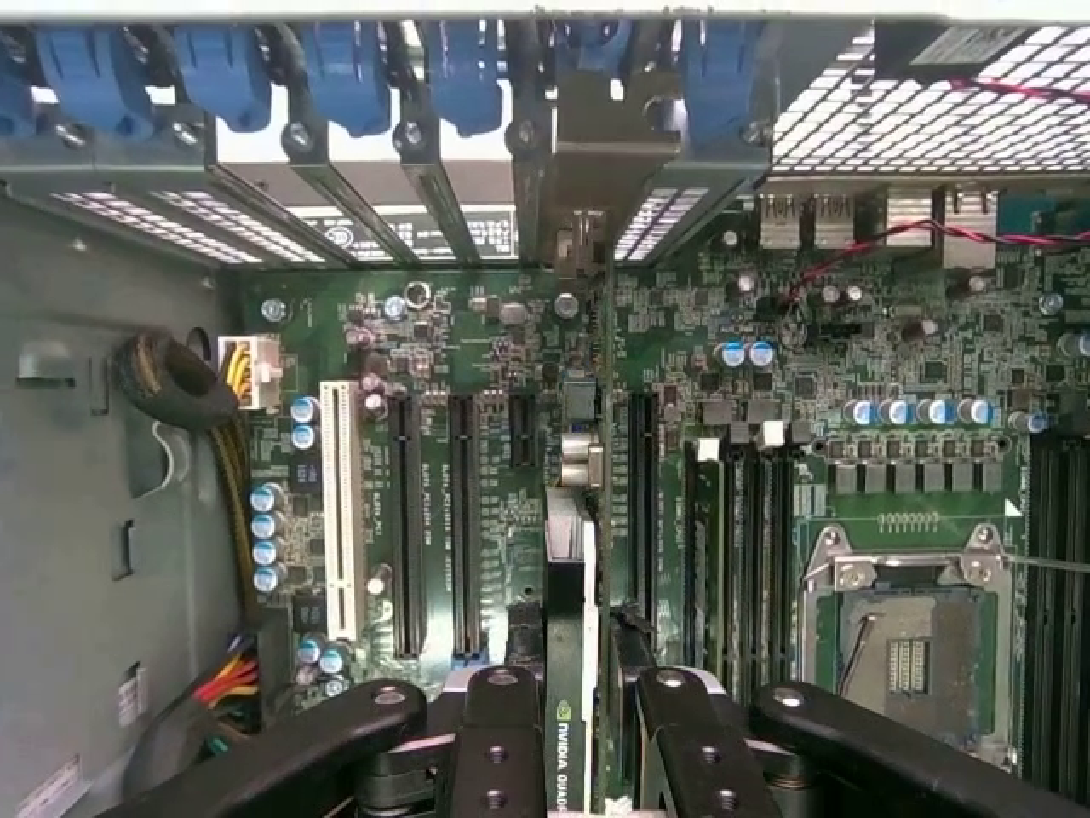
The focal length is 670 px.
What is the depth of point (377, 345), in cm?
23.0
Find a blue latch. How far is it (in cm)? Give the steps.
Position in the image: (341, 79)
Edges: (311, 84), (383, 72)
Size in the image = √((383 − 311)² + (84 − 72)²) = 73 px
True size ≈ 1.2 cm
Distance from the camera = focal length × true size / size in the image = 670 × 1.2 / 73 = 11.0 cm
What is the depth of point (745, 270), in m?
0.229
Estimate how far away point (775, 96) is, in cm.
12.1
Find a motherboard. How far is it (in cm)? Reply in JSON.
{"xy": [460, 324], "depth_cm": 23.0}
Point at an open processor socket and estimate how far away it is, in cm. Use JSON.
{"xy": [901, 629], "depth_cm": 23.7}
